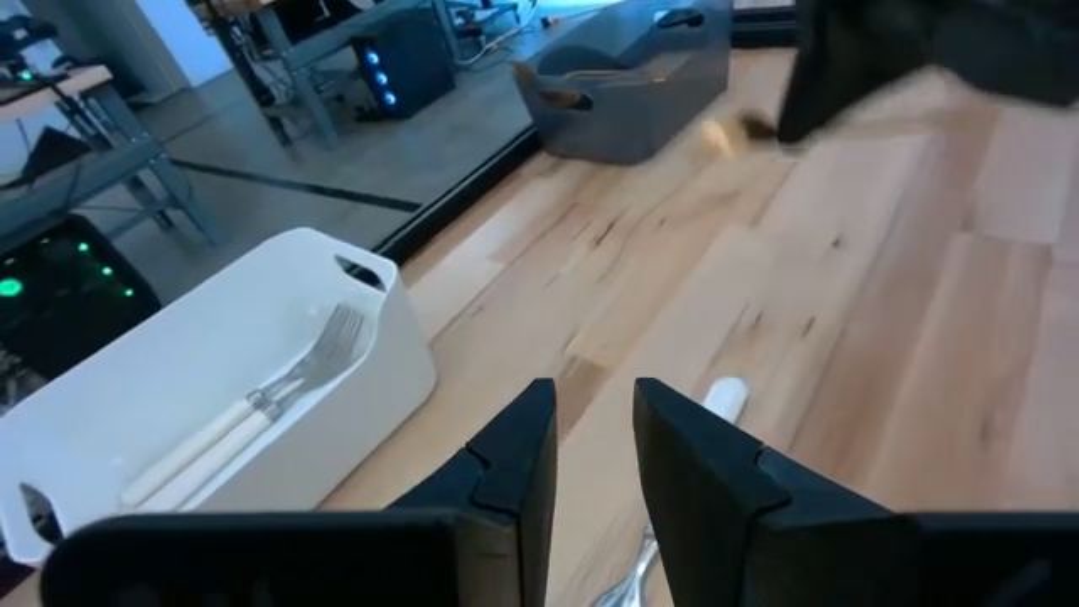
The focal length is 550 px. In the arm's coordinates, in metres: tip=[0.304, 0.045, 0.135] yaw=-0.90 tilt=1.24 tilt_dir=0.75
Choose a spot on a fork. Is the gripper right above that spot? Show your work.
Fork: at (257, 402)
Spot straight below the gripper: below the picture
Error right in the picture ≈ -0.235 m
Error up in the picture ≈ 0.161 m
Picture right, in the arm's axes = (cos(yaw), sin(yaw)) = (cos(-0.90), sin(-0.90)) = (0.622, -0.783)
Picture up, in the arm's axes = (-sin(yaw), cos(yaw)) = (0.783, 0.622)
Move = error right * picture right + error up * picture up = -0.235 * (0.622, -0.783) + 0.161 * (0.783, 0.622) = (-0.020, 0.284) m
Target = tip + move = (0.304, 0.045) + (-0.020, 0.284) = (0.284, 0.329) m
Length of the move = sqrt((-0.020)^2 + 0.284^2) = 0.285 m
Lined up (within 0.02 m)? 0.285 >= 0.02, so no
